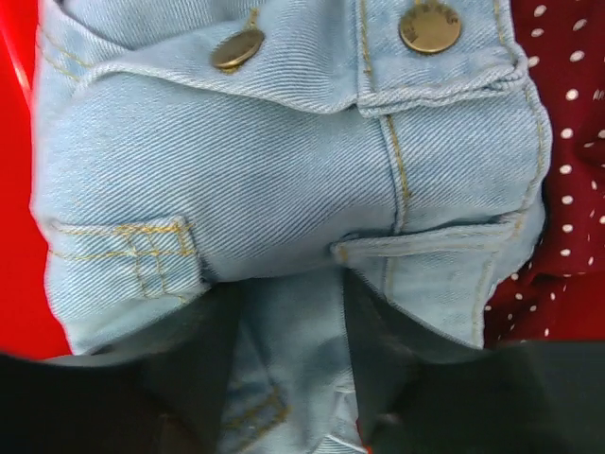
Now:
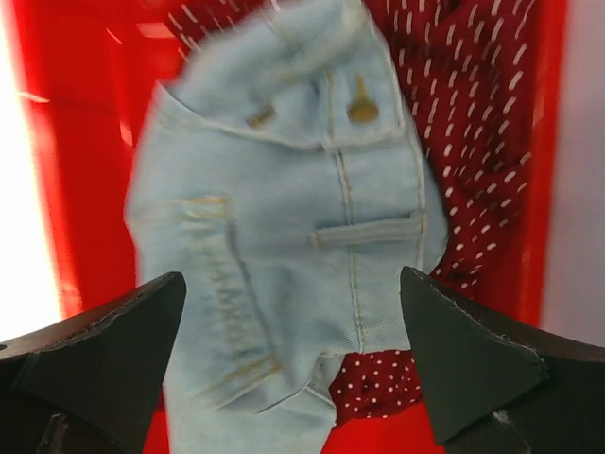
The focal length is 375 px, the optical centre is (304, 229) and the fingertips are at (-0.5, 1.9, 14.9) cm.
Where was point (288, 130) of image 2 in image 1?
[289, 76]
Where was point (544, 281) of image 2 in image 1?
out of view
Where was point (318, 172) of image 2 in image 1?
[348, 157]
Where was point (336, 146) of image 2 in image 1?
[384, 108]
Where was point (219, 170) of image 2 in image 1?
[167, 165]
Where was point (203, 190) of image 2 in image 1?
[141, 207]
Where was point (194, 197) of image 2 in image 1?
[125, 221]
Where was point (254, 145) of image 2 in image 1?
[228, 106]
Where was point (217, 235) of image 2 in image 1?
[175, 286]
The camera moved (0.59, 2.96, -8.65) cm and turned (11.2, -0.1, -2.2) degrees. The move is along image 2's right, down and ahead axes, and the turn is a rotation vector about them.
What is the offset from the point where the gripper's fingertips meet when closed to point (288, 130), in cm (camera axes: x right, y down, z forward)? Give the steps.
Same point in image 1: (289, 76)
Lens distortion: small
With the camera's turn undone = (289, 76) rotated by (-11.2, 0.1, 2.2) degrees = (295, 156)
Disparity in y = 156 - 130 = 26 px
Pixels from centre = 156 - 229 = -73 px
Depth = (focal length * move down - pixels from centre * move ahead) / disparity = (375 * 2.96 - (-73) * (-8.65)) / 26 = (1110 - 631.45) / 26 = 478.55 / 26 = 18.4 cm
Right of the camera = (x - centre x) * depth / focal length = (288 - 304) * 18.4 / 375 = -0.8 cm
Down from the camera = (y - centre y) * depth / focal length = (130 - 229) * 18.4 / 375 = -4.9 cm
Offset = (right, down, depth) - fingertips = (-0.8, -4.9, 18.4) - (-0.5, 1.9, 14.9) = (-0.3, -6.8, 3.5) cm
Is that point where the fingertips would close? no
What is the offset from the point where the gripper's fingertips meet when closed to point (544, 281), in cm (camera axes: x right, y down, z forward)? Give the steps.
Same point in image 1: out of view, so can't triangulate
Estimated depth: about 22.2 cm
Right of the camera: about 14.4 cm
Down from the camera: about 3.1 cm
Offset = (right, down, depth) - fingertips = (14.4, 3.1, 22.2) - (-0.5, 1.9, 14.9) = (14.9, 1.2, 7.3) cm
Is that point where the fingertips would close? no
